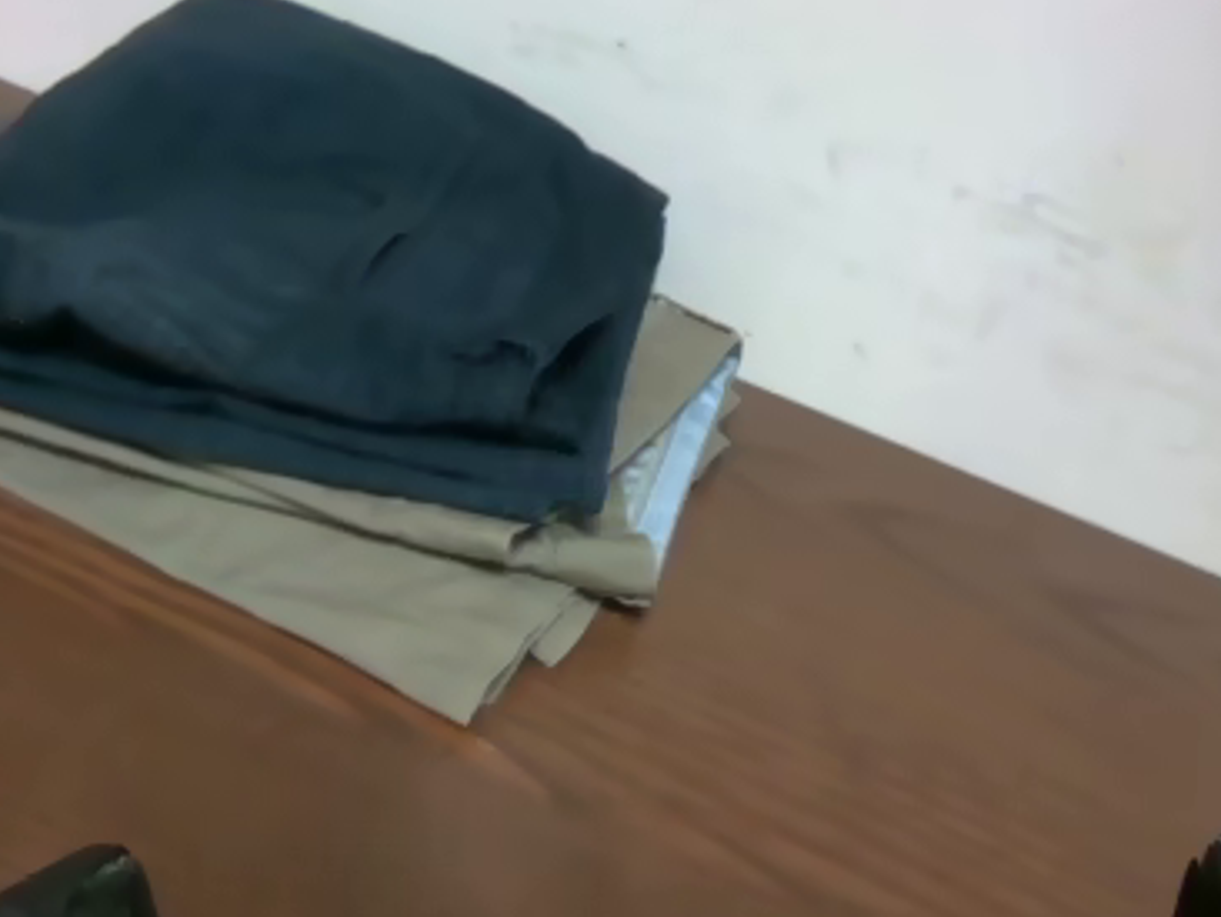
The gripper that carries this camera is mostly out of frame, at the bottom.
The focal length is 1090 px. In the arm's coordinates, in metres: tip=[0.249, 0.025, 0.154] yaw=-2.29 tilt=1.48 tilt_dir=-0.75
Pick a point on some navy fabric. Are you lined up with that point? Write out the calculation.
Navy fabric: at (281, 261)
Spot straight below the gripper: below the image
Offset right in the image ~ -0.121 m
Offset up in the image ~ 0.335 m
Image right, in the arm's axes = (cos(yaw), sin(yaw)) = (cos(-2.29), sin(-2.29)) = (-0.659, -0.752)
Image up, in the arm's axes = (-sin(yaw), cos(yaw)) = (0.752, -0.659)
Move = offset right * image right + offset up * image up = -0.121 * (-0.659, -0.752) + 0.335 * (0.752, -0.659) = (0.332, -0.130) m
Target = tip + move = (0.249, 0.025) + (0.332, -0.130) = (0.581, -0.105) m
Length of the move = sqrt(0.332**2 + (-0.130)**2) = 0.357 m
Lined up (within 0.02 m)? 0.357 >= 0.02, so no
